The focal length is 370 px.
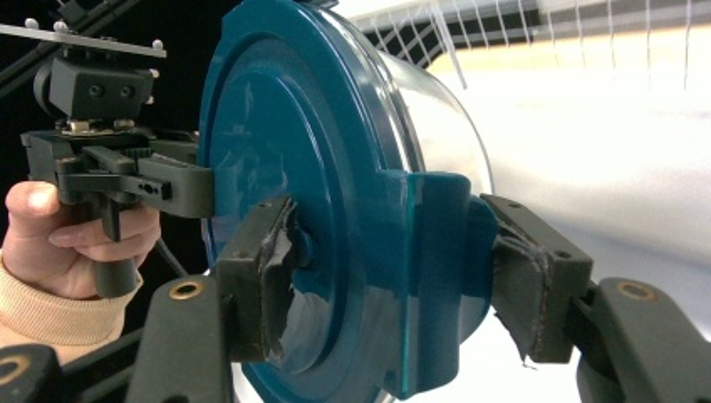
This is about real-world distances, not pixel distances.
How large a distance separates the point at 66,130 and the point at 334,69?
0.654 feet

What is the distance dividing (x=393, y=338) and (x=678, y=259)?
10.19 inches

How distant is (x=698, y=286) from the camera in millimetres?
224

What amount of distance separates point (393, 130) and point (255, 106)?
6.6 cm

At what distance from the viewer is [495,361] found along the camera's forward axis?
255 mm

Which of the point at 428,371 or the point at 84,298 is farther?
the point at 84,298

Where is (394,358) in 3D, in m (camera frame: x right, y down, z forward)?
(0.008, 0.033, 0.077)

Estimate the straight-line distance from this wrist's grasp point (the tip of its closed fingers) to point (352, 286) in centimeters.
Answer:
2.9

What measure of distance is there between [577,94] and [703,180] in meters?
0.154

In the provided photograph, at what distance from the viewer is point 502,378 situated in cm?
24.5

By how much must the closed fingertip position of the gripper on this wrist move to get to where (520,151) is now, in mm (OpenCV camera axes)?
(155, -55, 247)

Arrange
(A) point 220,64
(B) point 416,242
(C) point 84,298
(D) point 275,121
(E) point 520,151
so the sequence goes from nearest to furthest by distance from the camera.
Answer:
(B) point 416,242 < (D) point 275,121 < (A) point 220,64 < (C) point 84,298 < (E) point 520,151

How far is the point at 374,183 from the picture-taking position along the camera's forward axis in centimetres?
7.9

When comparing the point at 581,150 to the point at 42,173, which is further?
the point at 581,150

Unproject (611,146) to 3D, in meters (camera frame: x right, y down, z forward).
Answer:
(0.218, -0.046, 0.308)

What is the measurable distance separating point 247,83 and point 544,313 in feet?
0.382

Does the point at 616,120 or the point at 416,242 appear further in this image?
the point at 616,120

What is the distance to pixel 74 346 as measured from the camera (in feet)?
0.877

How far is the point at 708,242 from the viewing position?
0.225 meters

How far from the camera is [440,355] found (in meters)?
0.077

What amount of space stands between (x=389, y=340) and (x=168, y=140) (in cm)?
21.5

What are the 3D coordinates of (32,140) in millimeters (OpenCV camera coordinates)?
(-165, -31, 185)

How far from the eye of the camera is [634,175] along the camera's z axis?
28.0cm

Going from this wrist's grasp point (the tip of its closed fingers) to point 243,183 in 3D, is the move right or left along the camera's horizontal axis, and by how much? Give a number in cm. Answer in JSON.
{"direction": "left", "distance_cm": 5.5}

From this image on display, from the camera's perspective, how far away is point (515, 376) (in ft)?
0.794

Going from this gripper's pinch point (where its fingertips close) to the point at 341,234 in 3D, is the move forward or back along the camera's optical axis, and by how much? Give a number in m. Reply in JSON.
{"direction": "back", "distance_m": 0.023}

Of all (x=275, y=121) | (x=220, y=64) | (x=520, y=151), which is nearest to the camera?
(x=275, y=121)
